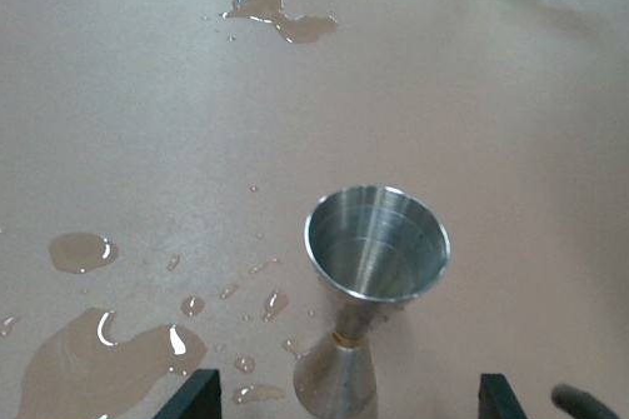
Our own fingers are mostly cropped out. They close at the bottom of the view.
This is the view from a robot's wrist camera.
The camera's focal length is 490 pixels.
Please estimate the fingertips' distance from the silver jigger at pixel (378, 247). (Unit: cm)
5.4 centimetres
